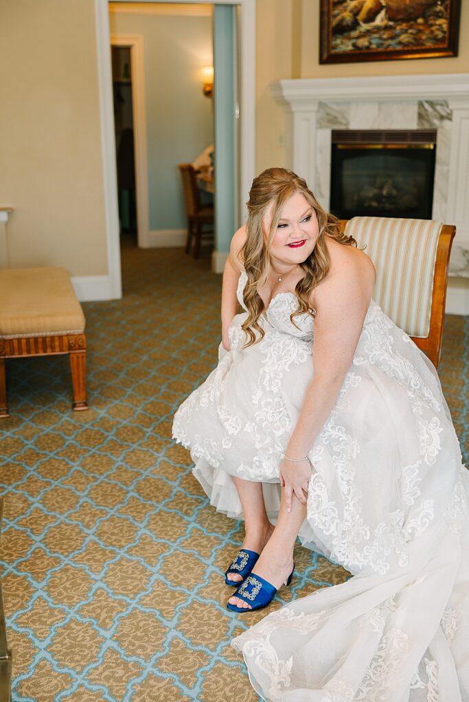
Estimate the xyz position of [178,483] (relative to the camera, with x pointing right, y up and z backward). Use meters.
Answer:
(-0.22, -0.54, -3.05)

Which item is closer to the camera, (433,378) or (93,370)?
(433,378)

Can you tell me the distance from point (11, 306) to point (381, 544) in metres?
2.33

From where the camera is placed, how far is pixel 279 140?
593 cm

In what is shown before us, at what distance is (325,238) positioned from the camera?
217 centimetres

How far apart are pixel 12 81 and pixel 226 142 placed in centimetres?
198

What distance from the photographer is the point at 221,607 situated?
2.25 m

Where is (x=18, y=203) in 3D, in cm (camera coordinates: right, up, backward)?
(-161, 110, -565)

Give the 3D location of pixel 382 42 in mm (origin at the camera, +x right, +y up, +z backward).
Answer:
(1045, 2180, -5324)

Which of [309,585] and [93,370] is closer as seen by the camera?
[309,585]

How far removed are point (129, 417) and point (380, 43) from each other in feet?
11.0

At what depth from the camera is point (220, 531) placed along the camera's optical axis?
268 centimetres

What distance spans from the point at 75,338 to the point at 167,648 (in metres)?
1.91

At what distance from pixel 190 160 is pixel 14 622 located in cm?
675

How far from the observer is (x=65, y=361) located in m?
4.59

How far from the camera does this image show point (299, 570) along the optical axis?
95.9 inches

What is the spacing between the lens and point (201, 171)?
7820mm

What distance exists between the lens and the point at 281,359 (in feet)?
7.42

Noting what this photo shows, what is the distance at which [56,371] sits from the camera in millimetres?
4418

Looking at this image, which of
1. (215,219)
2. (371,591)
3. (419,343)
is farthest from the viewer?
(215,219)

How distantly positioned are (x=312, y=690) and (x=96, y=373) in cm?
283

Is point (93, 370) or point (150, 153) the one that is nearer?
point (93, 370)

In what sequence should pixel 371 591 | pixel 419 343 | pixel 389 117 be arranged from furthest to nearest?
pixel 389 117 → pixel 419 343 → pixel 371 591
